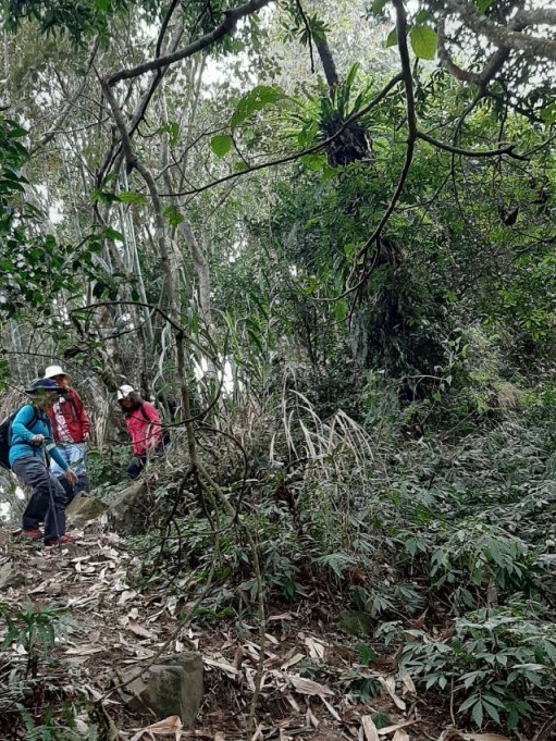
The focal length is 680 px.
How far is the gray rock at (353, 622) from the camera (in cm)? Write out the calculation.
Edge pixels: (338, 626), (372, 626)
True size ≈ 20.5 cm
Size in pixels = 372 - 338 = 34 px
Depth = focal length · true size / size in pixels = 680 · 20.5 / 34 = 410.0 cm
